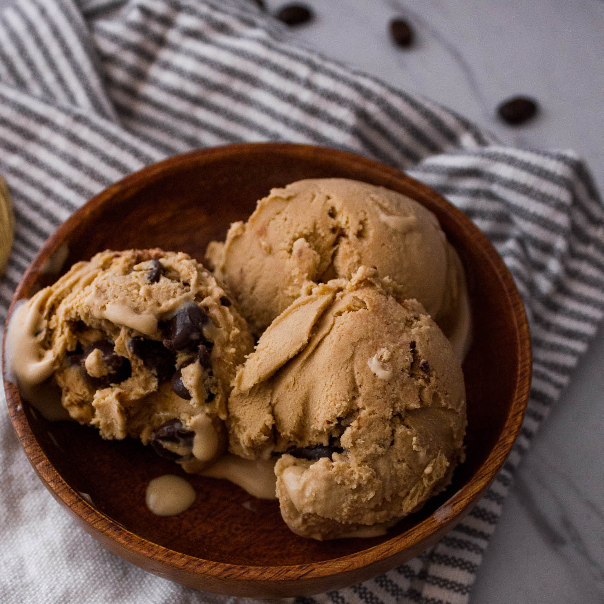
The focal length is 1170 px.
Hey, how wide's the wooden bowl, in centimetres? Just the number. 13.4
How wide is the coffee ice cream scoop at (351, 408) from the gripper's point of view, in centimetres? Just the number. 5.9
